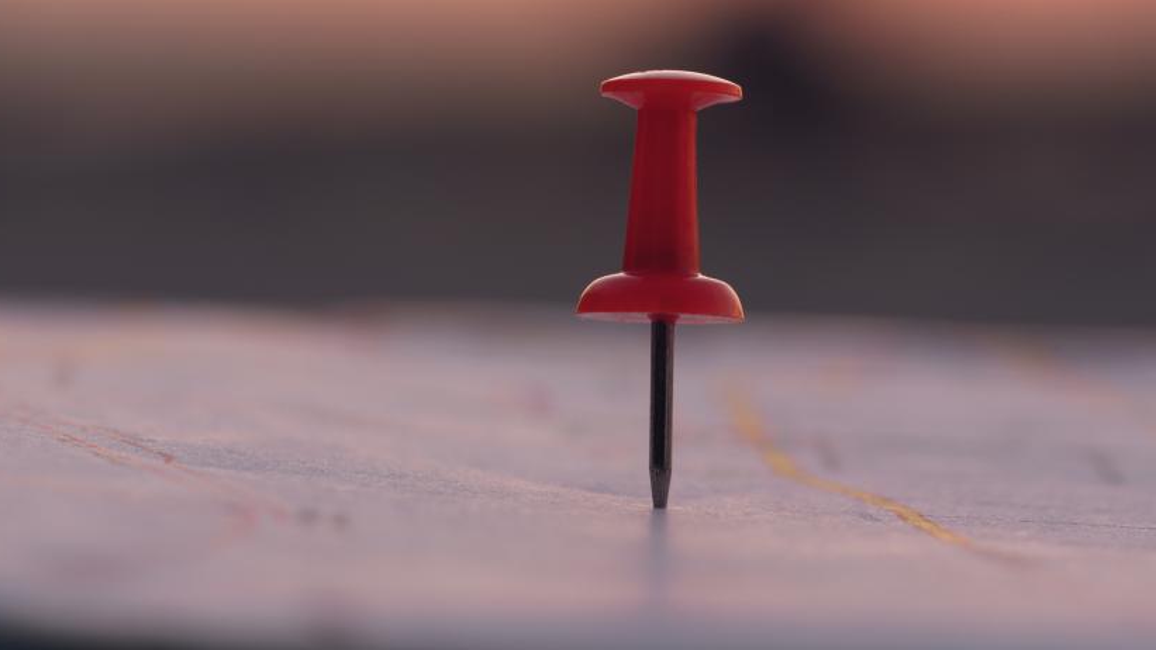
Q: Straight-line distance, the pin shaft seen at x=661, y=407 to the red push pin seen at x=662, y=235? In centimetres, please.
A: 0.9 centimetres
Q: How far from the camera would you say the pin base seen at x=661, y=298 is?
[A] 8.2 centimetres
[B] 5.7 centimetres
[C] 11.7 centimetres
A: [C]
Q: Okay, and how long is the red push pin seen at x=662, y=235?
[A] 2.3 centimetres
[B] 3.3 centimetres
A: [A]
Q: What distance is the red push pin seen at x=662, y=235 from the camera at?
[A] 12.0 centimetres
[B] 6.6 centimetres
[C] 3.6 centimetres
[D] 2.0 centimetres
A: [A]
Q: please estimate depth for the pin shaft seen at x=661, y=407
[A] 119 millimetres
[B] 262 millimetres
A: [A]
